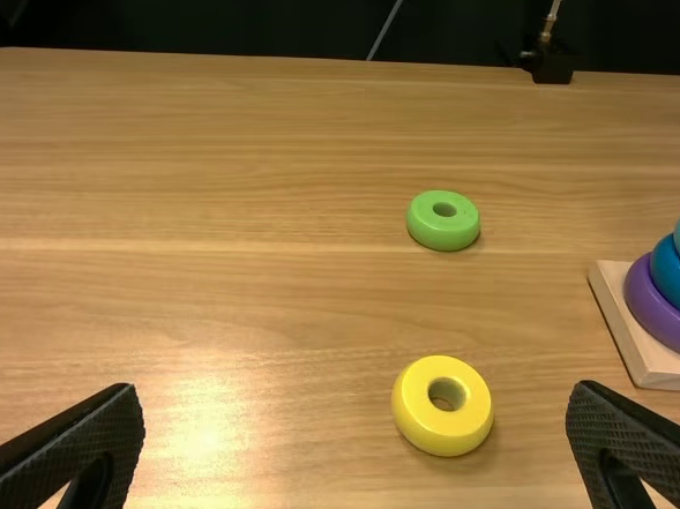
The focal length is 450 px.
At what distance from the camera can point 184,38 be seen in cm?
59.3

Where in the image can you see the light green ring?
(456, 232)

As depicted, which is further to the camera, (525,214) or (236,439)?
(525,214)

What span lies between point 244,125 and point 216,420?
0.298 m

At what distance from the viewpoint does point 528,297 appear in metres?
0.285

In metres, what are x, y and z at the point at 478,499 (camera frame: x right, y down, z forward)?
(0.061, 0.108, 0.196)

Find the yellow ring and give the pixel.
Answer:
(416, 412)

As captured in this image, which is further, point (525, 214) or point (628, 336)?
point (525, 214)

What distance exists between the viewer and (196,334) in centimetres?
25.5

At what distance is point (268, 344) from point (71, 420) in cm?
18.4

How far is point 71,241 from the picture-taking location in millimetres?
307

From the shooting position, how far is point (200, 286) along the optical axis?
0.923 ft

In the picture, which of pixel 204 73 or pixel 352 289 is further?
pixel 204 73

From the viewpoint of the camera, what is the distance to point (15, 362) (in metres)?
0.238

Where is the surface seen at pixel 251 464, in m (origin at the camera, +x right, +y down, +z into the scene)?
(-0.040, 0.095, 0.204)

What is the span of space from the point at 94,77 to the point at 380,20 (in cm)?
35.4

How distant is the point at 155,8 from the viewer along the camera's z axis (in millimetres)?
570

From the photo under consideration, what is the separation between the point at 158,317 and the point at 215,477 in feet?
0.333

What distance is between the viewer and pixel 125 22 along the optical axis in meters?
0.579
